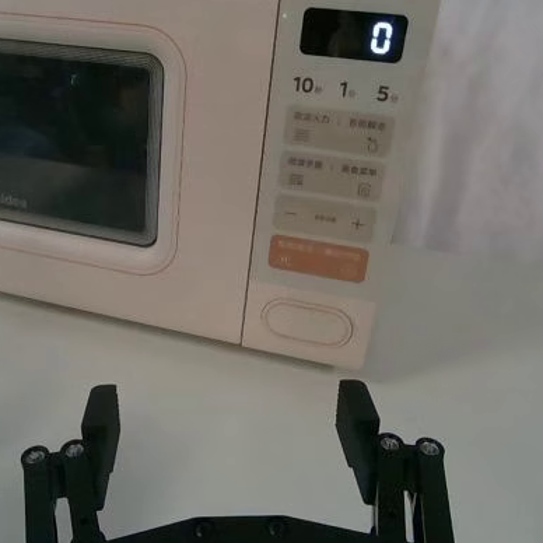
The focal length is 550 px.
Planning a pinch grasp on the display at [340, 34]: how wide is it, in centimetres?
2.3 centimeters.

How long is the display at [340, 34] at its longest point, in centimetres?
5.2 centimeters.

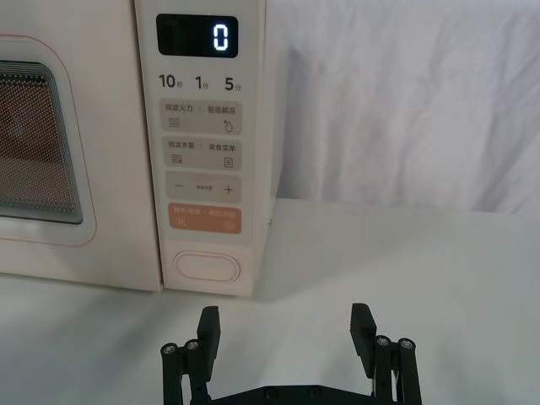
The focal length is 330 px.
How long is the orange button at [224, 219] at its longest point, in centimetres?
5.7 centimeters.

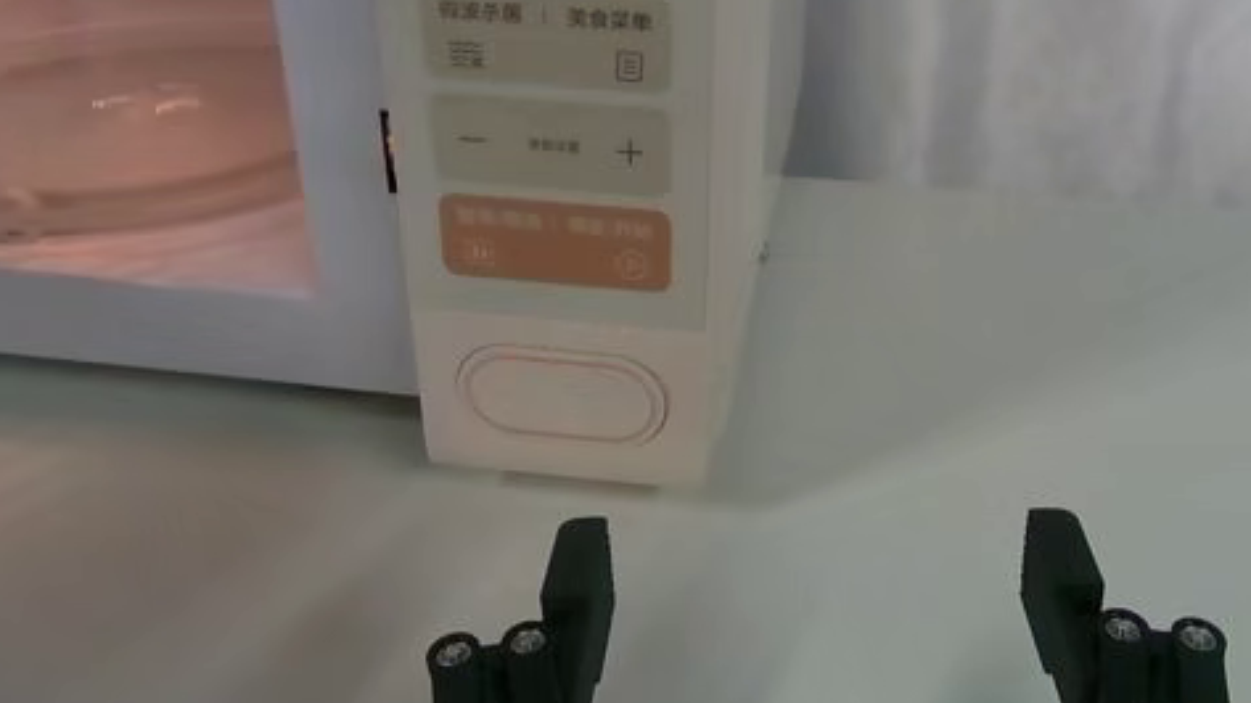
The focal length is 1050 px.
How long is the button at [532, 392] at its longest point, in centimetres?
5.6 centimeters.

